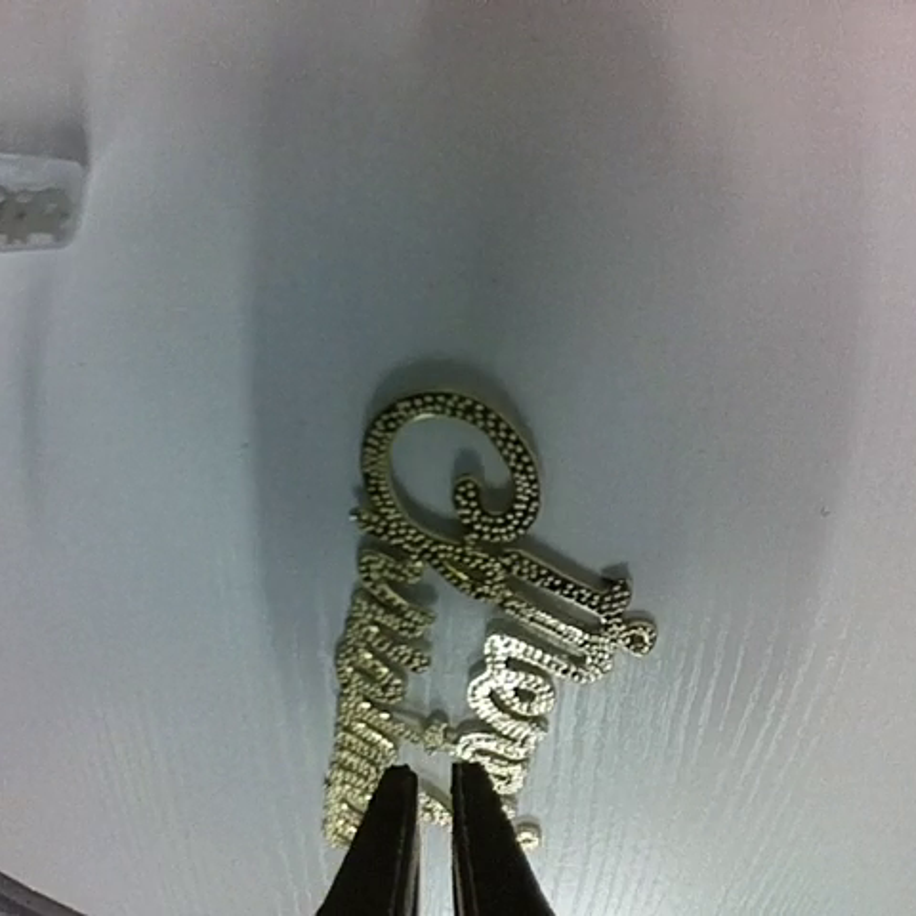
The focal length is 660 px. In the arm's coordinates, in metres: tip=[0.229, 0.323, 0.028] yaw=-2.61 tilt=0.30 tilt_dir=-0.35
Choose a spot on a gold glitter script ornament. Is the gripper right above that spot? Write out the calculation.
Gold glitter script ornament: pixel (470, 565)
Where the gripper would land: (468, 686)
Error right in the picture ≈ 0.000 m
Error up in the picture ≈ 0.026 m
Picture right, in the arm's axes = (cos(yaw), sin(yaw)) = (cos(-2.61), sin(-2.61)) = (-0.862, -0.507)
Picture up, in the arm's axes = (-sin(yaw), cos(yaw)) = (0.507, -0.862)
Move = error right × picture right + error up × picture up = 0.000 × (-0.862, -0.507) + 0.026 × (0.507, -0.862) = (0.013, -0.022) m
Goal = tip + move = (0.229, 0.323) + (0.013, -0.022) = (0.242, 0.301) m
Length of the move = √(0.013² + (-0.022)²) = 0.026 m
Lined up (within 0.02 m)? 0.026 ≥ 0.02, so no
